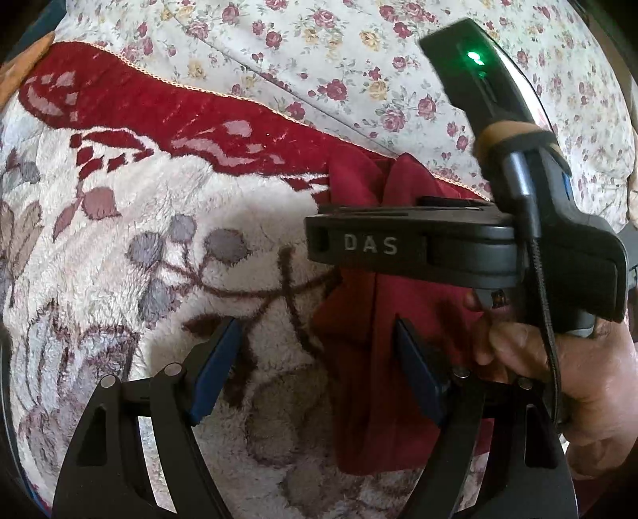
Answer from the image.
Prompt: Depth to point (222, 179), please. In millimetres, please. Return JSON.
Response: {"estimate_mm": 160}

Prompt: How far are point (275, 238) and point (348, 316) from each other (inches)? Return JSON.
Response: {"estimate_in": 2.6}

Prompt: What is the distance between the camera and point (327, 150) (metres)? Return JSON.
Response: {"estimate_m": 0.230}

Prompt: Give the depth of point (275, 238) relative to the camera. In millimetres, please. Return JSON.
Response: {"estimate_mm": 149}

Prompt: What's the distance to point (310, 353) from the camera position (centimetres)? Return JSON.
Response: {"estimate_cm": 12.1}

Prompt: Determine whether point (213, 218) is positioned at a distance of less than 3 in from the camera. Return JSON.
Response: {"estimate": false}

